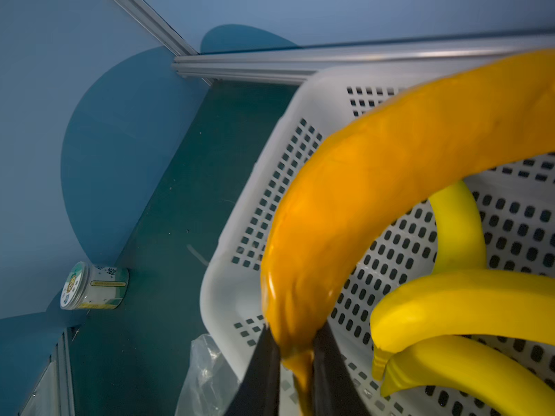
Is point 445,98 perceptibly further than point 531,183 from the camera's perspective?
No

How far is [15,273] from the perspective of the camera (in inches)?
21.09

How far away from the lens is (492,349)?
0.157m

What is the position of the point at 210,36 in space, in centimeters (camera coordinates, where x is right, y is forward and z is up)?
(-13.0, 44.8, 31.1)

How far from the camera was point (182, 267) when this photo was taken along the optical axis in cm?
44.3

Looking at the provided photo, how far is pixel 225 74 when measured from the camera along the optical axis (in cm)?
44.0

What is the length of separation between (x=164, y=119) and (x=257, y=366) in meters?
0.642

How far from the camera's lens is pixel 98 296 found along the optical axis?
0.495 meters

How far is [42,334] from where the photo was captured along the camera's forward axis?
61.2 cm

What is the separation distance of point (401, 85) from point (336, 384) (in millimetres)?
203

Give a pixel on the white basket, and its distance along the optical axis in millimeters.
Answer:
(217, 284), 233 millimeters

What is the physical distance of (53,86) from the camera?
45.9cm

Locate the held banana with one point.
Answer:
(372, 187)

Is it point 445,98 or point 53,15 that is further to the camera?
point 53,15

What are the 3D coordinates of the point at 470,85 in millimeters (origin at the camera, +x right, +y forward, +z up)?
(59, 66, 35)

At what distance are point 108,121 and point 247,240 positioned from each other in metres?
0.488

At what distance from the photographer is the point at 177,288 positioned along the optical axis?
43.2 cm

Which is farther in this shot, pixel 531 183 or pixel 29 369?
pixel 29 369

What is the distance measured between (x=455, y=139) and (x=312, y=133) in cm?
19.5
